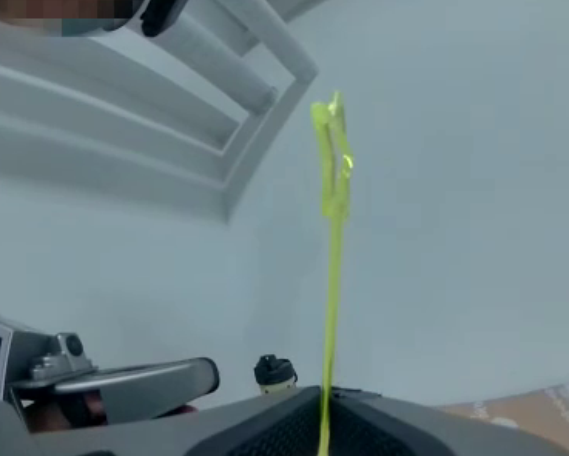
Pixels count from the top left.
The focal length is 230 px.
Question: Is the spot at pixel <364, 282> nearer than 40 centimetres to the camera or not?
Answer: no

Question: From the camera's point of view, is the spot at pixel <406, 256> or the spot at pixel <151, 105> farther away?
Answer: the spot at pixel <151, 105>

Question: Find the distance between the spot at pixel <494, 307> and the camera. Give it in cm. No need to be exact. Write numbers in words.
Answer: thirty-six centimetres

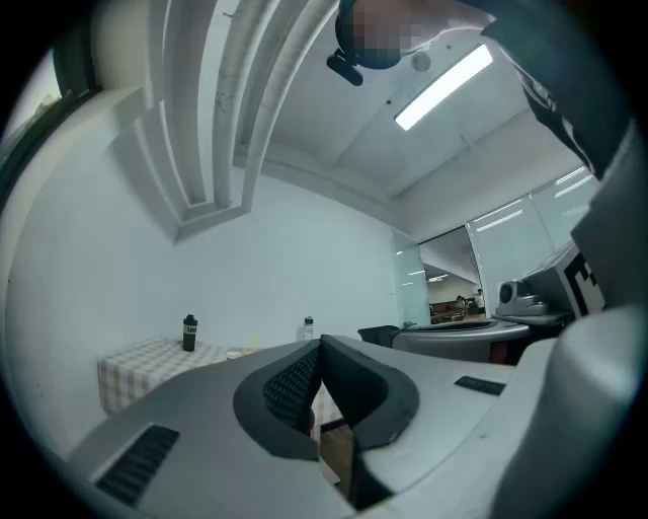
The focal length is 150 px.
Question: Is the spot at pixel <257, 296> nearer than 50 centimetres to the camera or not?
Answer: no

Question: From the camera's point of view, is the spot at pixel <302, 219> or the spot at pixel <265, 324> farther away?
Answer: the spot at pixel <302, 219>

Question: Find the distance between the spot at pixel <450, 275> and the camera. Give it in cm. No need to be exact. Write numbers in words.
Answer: three hundred ninety-two centimetres

